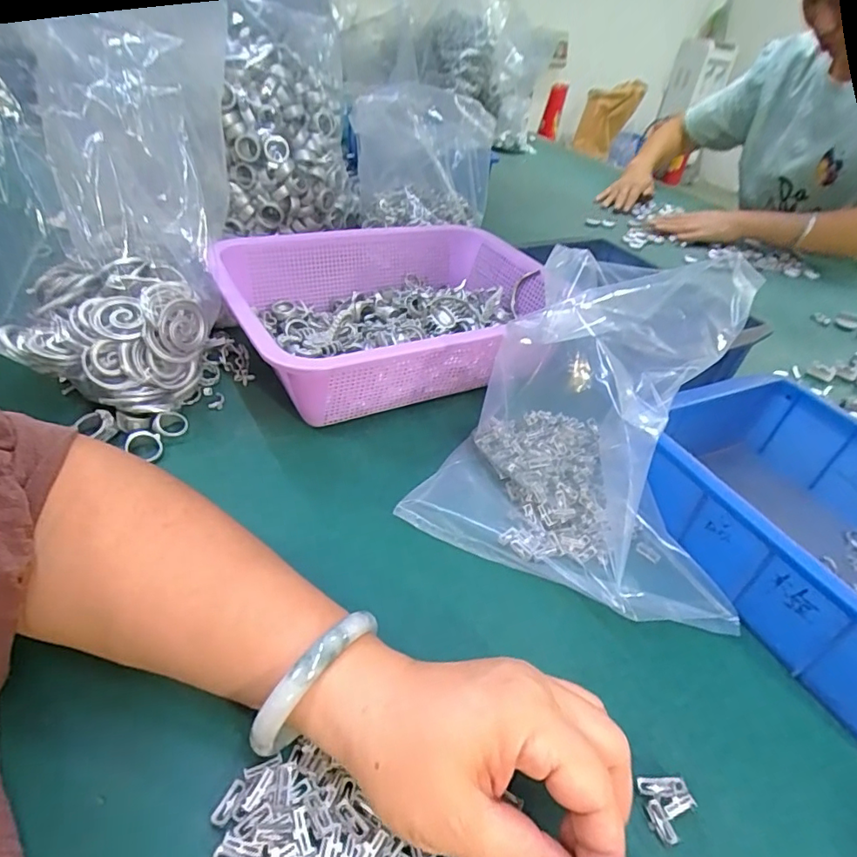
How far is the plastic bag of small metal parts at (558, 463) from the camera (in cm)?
33.4
